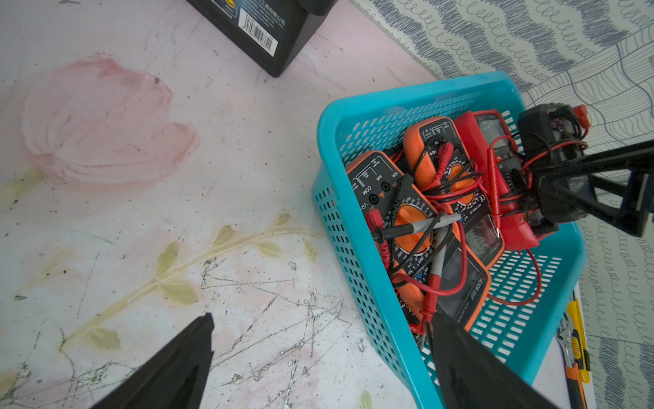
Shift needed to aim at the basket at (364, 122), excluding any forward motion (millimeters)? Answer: 36 millimetres to the right / 54 millimetres up
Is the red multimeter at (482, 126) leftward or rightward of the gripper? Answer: right
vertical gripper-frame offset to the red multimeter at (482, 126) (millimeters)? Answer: 31 millimetres up
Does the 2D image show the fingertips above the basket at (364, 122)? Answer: no
